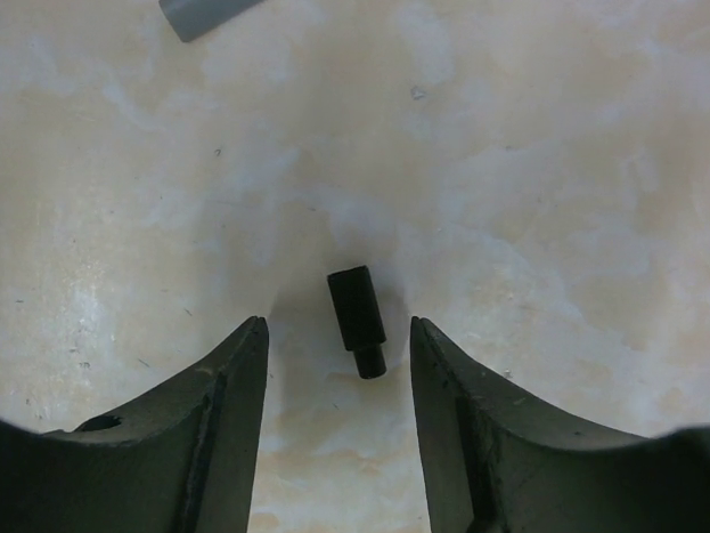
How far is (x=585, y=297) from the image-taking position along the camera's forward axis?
0.16 metres

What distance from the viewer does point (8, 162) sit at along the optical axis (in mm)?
146

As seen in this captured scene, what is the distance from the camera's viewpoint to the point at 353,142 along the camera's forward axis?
0.500ft

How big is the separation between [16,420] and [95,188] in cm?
8.0

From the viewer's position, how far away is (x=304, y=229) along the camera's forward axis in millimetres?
155

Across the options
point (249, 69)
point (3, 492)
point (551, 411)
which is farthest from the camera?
point (249, 69)

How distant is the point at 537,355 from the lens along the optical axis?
0.538ft

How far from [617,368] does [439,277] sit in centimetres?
6.8

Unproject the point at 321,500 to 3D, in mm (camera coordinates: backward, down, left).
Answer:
(-165, 79, 11)

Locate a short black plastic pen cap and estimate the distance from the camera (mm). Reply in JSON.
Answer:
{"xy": [357, 322], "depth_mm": 149}

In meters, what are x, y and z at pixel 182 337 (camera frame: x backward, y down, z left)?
(-0.156, 0.023, 0.055)

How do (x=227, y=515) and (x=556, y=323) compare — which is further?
(x=556, y=323)

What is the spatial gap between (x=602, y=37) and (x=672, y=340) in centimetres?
10.1

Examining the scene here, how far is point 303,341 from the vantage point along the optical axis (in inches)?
6.25

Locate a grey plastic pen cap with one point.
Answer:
(212,11)

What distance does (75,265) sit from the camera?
151mm

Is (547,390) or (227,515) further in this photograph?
(547,390)

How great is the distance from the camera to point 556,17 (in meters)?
0.15
